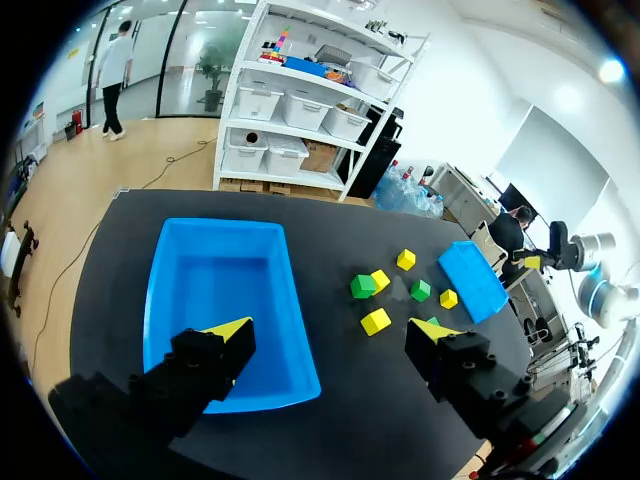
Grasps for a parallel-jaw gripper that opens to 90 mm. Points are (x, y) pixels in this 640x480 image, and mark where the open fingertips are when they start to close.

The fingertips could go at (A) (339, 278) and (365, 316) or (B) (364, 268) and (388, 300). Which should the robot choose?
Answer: B

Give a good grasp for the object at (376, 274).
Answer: [[347, 283], [387, 290]]

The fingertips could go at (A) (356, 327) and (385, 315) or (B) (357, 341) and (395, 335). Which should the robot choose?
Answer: A

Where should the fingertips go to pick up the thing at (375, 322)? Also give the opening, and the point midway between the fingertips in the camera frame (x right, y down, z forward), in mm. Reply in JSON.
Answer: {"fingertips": [[372, 306], [383, 340]], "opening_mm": 62, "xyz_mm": [79, 129, 324]}

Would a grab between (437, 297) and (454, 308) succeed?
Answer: Yes

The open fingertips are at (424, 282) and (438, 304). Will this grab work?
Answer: No

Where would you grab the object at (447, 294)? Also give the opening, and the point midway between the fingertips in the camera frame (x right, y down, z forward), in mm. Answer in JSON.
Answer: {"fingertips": [[439, 291], [451, 312]], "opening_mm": 61, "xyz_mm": [272, 134, 429]}

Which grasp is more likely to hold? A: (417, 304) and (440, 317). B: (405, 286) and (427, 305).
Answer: B

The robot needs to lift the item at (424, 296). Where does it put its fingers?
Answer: [[405, 284], [429, 298]]

